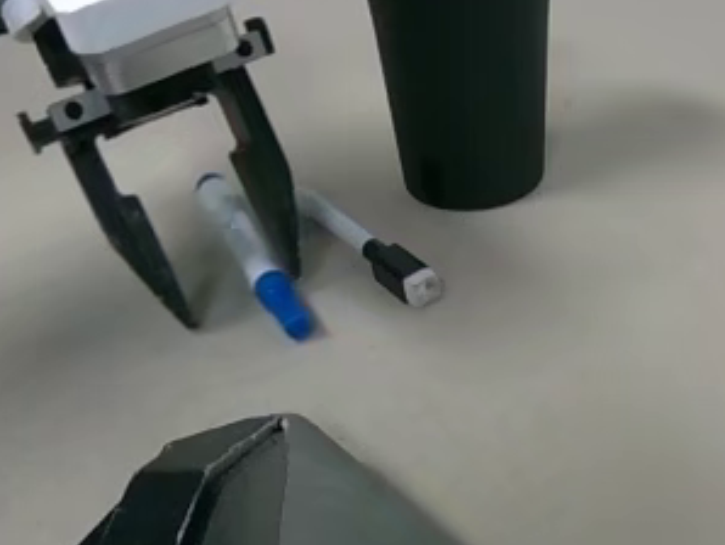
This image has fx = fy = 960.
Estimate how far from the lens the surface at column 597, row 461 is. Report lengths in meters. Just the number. 0.251
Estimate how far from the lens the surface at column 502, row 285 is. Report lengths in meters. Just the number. 0.333
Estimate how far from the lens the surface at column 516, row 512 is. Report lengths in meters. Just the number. 0.240
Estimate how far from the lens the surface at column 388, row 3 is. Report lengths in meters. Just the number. 0.343
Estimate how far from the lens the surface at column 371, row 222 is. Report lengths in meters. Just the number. 0.383
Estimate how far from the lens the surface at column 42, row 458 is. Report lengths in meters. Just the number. 0.289
